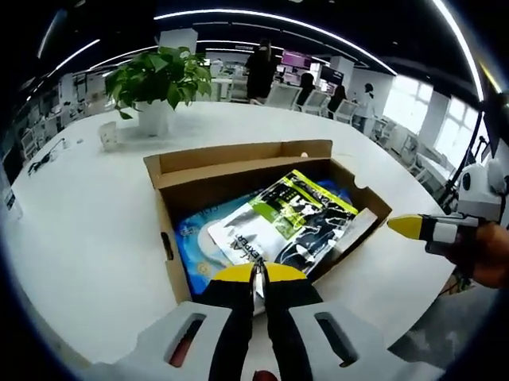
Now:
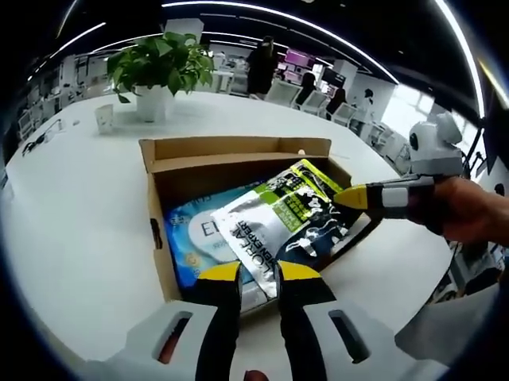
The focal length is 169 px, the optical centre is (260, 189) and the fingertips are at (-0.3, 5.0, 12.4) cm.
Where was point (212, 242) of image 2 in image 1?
[221, 250]
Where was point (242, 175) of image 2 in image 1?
[247, 184]
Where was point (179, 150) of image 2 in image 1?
[184, 162]
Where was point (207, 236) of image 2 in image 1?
[216, 244]
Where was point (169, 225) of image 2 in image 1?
[180, 237]
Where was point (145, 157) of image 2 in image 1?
[151, 173]
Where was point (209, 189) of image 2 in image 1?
[216, 199]
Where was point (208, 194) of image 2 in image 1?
[215, 205]
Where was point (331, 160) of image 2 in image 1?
[333, 161]
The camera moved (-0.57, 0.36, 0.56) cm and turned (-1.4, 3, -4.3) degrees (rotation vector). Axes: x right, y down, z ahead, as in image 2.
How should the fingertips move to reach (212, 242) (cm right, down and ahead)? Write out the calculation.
Match in image 1: (221, 250)
Lens distortion: small
With the camera's turn undone = (221, 250) rotated by (1.4, -3, 4.3) degrees = (208, 243)
Disparity in x = 208 − 212 = -4 px, too small to triangulate
Depth by eye ≈ 17.3 cm
Right of the camera ≈ -5.2 cm
Down from the camera ≈ 5.8 cm
From the fingertips = (right, down, depth) − fingertips = (-5.2, 5.8, 17.3) − (-0.3, 5.0, 12.4) = (-4.9, 0.8, 4.9) cm
Between the fingers? no
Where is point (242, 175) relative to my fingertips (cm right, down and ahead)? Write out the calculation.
Match in image 1: (247, 184)
Lens distortion: small
With the camera's turn undone = (247, 184) rotated by (1.4, -3, 4.3) degrees = (239, 179)
Disparity in y = 179 − 175 = 4 px, too small to triangulate
Depth by eye ≈ 22.2 cm
Right of the camera = (x − centre x) × depth / focal length = (242 − 260) × 22.2 / 169 = -2.4 cm
Down from the camera = (y − centre y) × depth / focal length = (175 − 189) × 22.2 / 169 = -1.8 cm
From the fingertips = (right, down, depth) − fingertips = (-2.4, -1.8, 22.2) − (-0.3, 5.0, 12.4) = (-2.1, -6.8, 9.8) cm
Between the fingers? no
